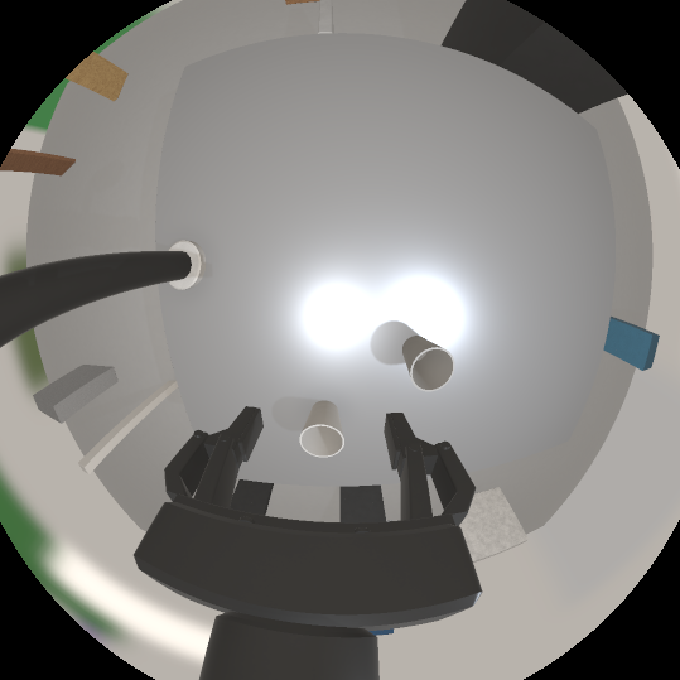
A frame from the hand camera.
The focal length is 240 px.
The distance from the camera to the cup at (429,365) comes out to 384 mm.
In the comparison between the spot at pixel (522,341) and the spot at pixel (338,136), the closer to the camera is the spot at pixel (338,136).
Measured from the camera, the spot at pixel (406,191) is 328 mm away.
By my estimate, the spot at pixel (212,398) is 444 mm from the camera.
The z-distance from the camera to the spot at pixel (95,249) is 1142 mm.
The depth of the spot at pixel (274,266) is 368 mm.
